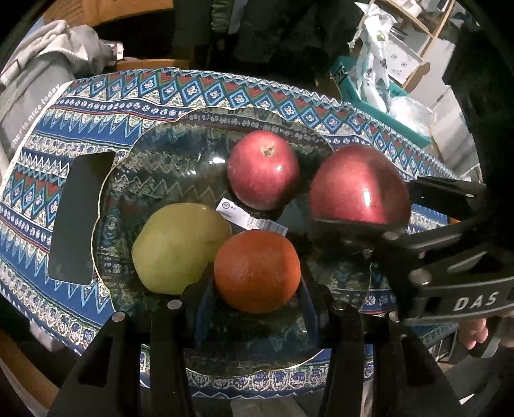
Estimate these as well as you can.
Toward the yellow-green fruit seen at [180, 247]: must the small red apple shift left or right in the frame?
left
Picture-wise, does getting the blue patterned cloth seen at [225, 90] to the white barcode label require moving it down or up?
down
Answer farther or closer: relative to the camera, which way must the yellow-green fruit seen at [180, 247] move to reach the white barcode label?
farther
